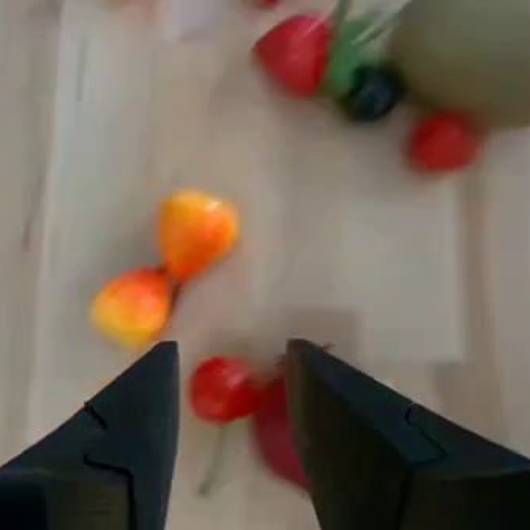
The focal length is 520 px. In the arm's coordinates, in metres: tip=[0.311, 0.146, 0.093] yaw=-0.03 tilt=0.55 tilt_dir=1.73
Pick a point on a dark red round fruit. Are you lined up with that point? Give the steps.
Dark red round fruit: pixel (223, 388)
Where the gripper would land: (249, 373)
Gap right in the image ≈ -0.010 m
Gap up in the image ≈ -0.005 m
Image right, in the arm's axes = (cos(yaw), sin(yaw)) = (cos(-0.03), sin(-0.03)) = (1.000, -0.030)
Image up, in the arm's axes = (-sin(yaw), cos(yaw)) = (0.030, 1.000)
Move = gap right × image right + gap up × image up = -0.010 × (1.000, -0.030) + (-0.005) × (0.030, 1.000) = (-0.010, -0.005) m
Target = tip + move = (0.311, 0.146) + (-0.010, -0.005) = (0.301, 0.141) m
Distance to move = √((-0.010)² + (-0.005)²) = 0.011 m
Lined up (within 0.02 m)? 0.011 < 0.02, so yes
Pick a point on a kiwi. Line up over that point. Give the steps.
Kiwi: pixel (489, 54)
Where the gripper would land: (249, 373)
Gap right in the image ≈ 0.090 m
Gap up in the image ≈ 0.115 m
Image right, in the arm's axes = (cos(yaw), sin(yaw)) = (cos(-0.03), sin(-0.03)) = (1.000, -0.030)
Image up, in the arm's axes = (-sin(yaw), cos(yaw)) = (0.030, 1.000)
Move = gap right × image right + gap up × image up = 0.090 × (1.000, -0.030) + 0.115 × (0.030, 1.000) = (0.093, 0.112) m
Target = tip + move = (0.311, 0.146) + (0.093, 0.112) = (0.404, 0.258) m
Distance to move = √(0.093² + 0.112²) = 0.146 m
Lined up before moving (within 0.02 m)? 0.146 ≥ 0.02, so no
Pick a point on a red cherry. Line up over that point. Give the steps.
Red cherry: pixel (444, 142)
Where the gripper would land: (249, 373)
Gap right in the image ≈ 0.078 m
Gap up in the image ≈ 0.090 m
Image right, in the arm's axes = (cos(yaw), sin(yaw)) = (cos(-0.03), sin(-0.03)) = (1.000, -0.030)
Image up, in the arm's axes = (-sin(yaw), cos(yaw)) = (0.030, 1.000)
Move = gap right × image right + gap up × image up = 0.078 × (1.000, -0.030) + 0.090 × (0.030, 1.000) = (0.081, 0.088) m
Target = tip + move = (0.311, 0.146) + (0.081, 0.088) = (0.392, 0.234) m
Distance to move = √(0.081² + 0.088²) = 0.120 m
Lined up before moving (within 0.02 m)? 0.120 ≥ 0.02, so no
